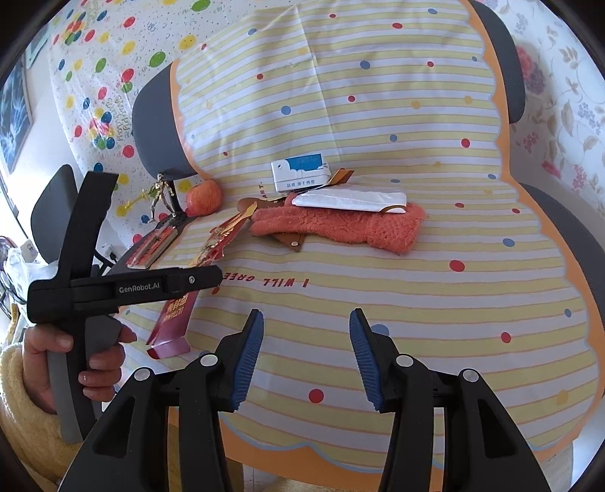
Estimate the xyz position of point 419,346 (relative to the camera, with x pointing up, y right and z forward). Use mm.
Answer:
(-60, 78, 137)

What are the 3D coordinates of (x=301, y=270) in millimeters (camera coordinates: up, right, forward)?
(-11, -3, 211)

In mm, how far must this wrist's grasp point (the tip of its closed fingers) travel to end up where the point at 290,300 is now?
60

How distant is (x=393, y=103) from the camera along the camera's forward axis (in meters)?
0.265

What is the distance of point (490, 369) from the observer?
10.5 centimetres

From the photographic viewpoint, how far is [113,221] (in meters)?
0.640

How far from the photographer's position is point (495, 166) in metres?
0.262

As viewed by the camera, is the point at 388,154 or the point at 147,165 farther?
the point at 147,165

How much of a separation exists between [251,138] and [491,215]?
365 millimetres

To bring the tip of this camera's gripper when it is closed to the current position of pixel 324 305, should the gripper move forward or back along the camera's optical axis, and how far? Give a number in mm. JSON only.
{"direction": "forward", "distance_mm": 50}

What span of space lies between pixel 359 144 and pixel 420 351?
0.965 ft

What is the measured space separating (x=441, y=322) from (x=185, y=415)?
164 millimetres

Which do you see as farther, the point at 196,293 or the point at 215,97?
the point at 215,97

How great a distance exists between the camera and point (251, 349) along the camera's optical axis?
0.094 m

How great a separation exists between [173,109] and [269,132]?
230mm

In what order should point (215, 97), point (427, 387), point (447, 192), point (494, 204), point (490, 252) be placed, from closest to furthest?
point (427, 387) < point (490, 252) < point (494, 204) < point (447, 192) < point (215, 97)

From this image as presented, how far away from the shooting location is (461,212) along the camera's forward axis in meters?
0.230

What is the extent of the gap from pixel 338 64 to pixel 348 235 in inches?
9.93

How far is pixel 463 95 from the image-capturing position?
0.723 feet

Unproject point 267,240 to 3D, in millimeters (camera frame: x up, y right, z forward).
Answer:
(20, -43, 267)

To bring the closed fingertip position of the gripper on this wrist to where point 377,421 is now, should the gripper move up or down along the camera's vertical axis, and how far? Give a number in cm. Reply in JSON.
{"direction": "down", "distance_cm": 6.2}

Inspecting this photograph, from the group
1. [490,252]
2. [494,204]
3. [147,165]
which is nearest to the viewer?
[490,252]

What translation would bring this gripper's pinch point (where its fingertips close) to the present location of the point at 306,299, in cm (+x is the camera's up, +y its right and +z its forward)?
(0.4, 0.0, 5.7)

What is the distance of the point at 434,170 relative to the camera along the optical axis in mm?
309

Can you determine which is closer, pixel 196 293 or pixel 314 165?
pixel 196 293

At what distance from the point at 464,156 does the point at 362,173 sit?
0.176 meters

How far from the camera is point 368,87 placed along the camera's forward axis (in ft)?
0.844
